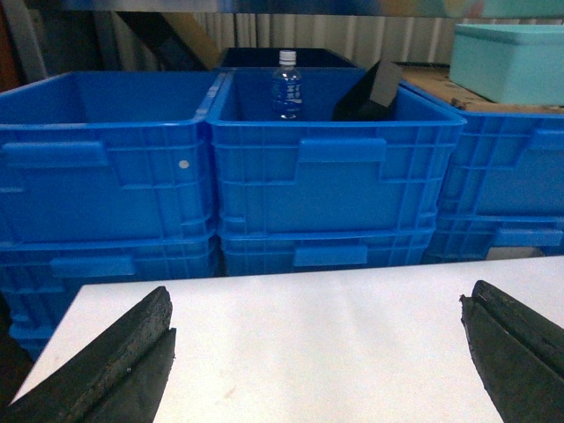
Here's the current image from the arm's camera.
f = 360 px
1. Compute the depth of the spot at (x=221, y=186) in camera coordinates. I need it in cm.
approximately 45.4 centimetres
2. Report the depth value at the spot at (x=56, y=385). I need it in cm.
approximately 6.9 centimetres
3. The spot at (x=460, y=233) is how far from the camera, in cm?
approximately 55.7 centimetres
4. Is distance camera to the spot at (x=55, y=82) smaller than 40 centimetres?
no
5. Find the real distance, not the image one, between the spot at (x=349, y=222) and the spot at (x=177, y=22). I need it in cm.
approximately 107.1 centimetres
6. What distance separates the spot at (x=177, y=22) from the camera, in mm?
approximately 1193 millimetres
